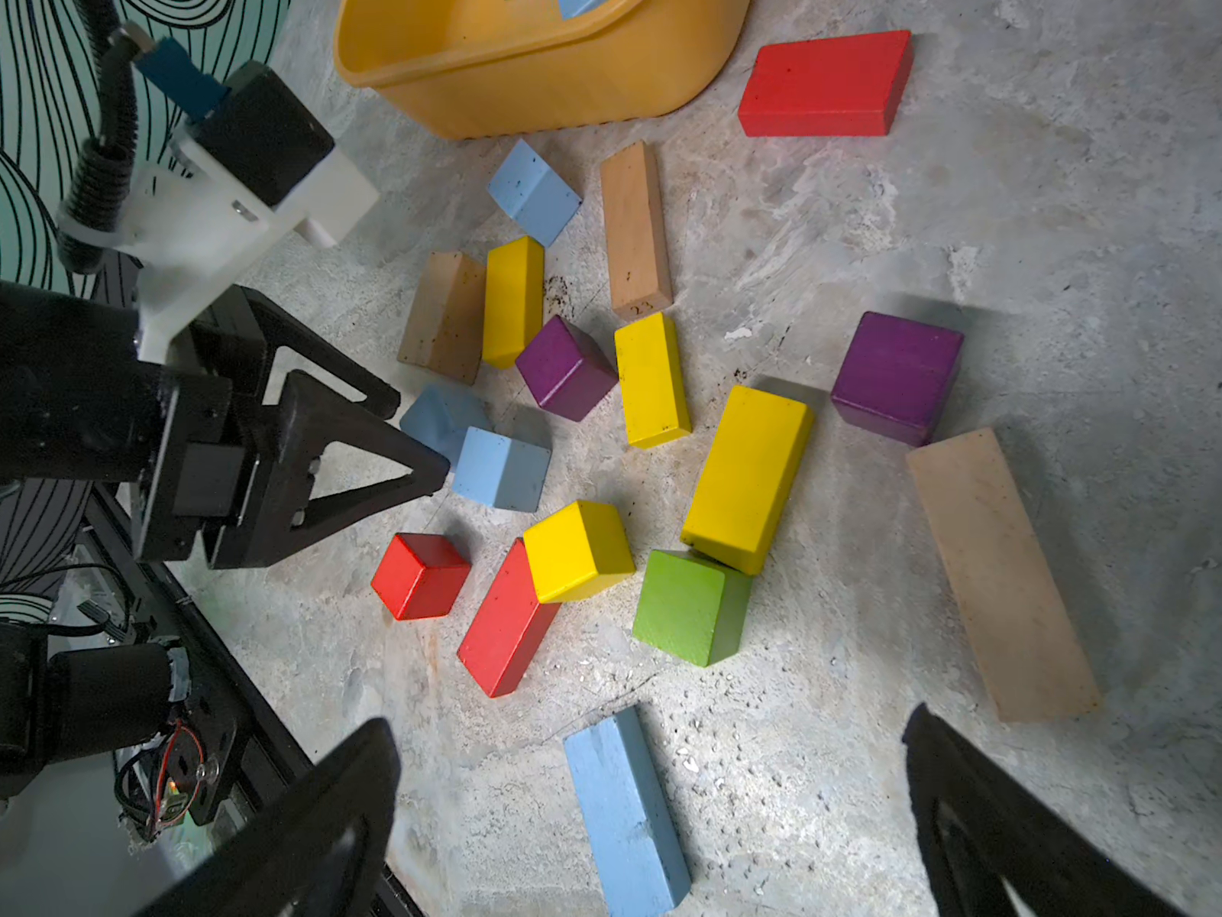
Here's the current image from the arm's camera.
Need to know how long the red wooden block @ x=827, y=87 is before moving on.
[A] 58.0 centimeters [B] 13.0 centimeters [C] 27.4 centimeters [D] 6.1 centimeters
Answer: D
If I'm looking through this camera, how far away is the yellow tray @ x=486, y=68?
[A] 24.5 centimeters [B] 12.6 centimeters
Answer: A
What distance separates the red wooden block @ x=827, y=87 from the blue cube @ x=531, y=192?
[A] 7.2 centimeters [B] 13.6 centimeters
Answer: B
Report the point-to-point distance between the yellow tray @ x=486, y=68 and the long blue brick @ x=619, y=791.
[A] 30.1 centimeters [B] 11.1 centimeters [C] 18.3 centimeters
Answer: A
